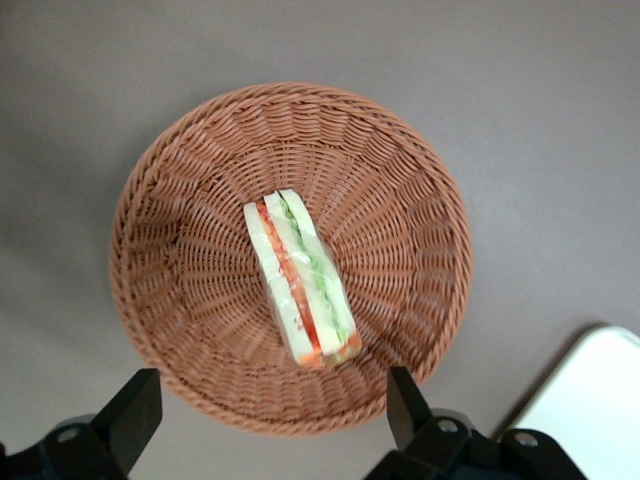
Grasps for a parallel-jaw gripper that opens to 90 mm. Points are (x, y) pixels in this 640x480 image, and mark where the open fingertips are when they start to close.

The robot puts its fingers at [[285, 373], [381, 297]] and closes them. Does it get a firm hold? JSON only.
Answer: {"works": true}

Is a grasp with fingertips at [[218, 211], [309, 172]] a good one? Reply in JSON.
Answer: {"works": false, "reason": "slips"}

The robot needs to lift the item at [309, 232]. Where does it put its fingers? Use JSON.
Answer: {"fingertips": [[271, 352], [375, 300]]}

